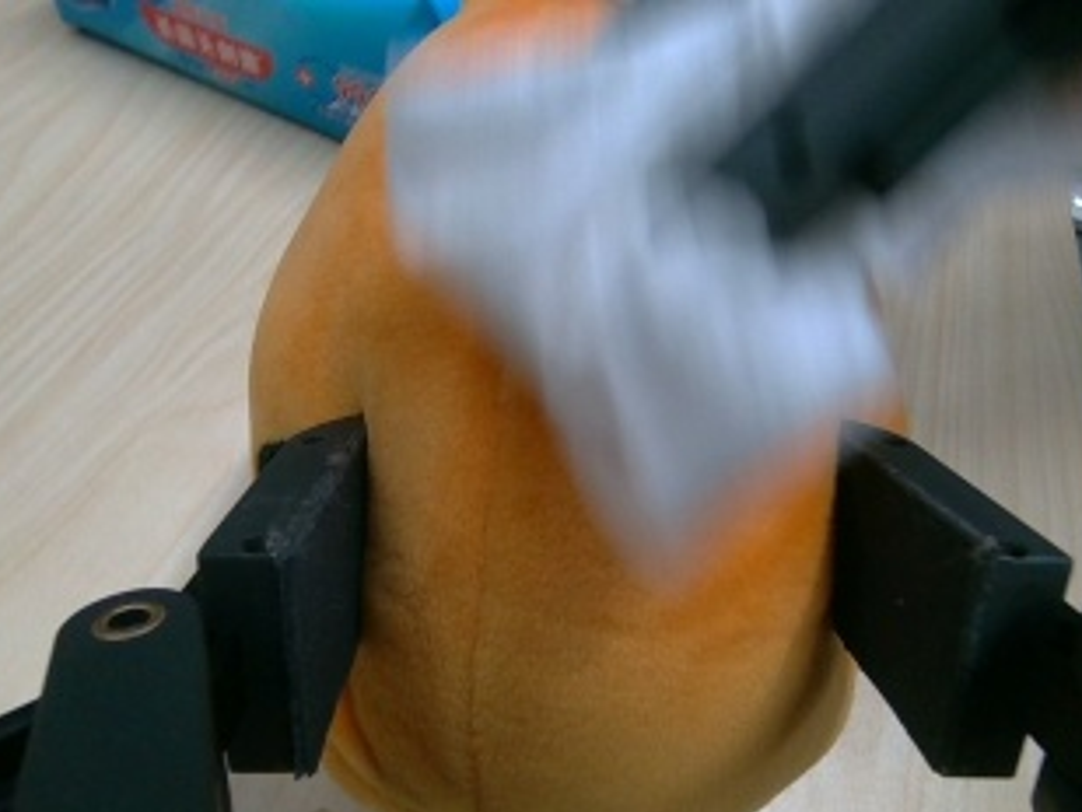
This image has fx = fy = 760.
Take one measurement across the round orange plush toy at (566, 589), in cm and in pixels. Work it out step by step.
Physical size: about 8.8 cm
Edges: (254, 362), (806, 764)
Apparent size = sqrt((806 - 254)^2 + (764 - 362)^2) = 683 px
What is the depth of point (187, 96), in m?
0.292
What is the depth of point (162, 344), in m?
0.217
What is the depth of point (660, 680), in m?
0.079
